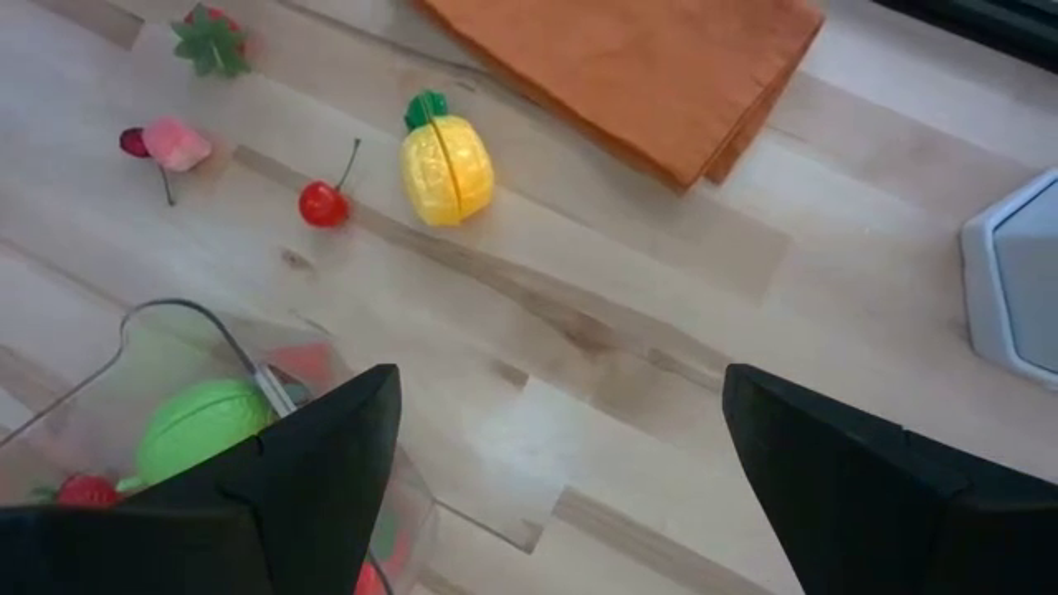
(1) Suppose the picture is mirrored left-to-right. Is the yellow toy pineapple then to the left or right of the small strawberry near x=209, y=38?
Solution: left
(2) To get the cherry near x=324, y=202 centred in the shot as soon as possible, should the camera turn right or left?
Solution: left
(3) Coming at the small strawberry near x=209, y=38 from the same side as the yellow toy pineapple: is that the right or left in the camera image?
Solution: right
(4) If this photo were rotated 180 degrees, which would then sit nearer the top edge, the small strawberry near x=209, y=38 or the cherry near x=324, y=202?
Solution: the cherry
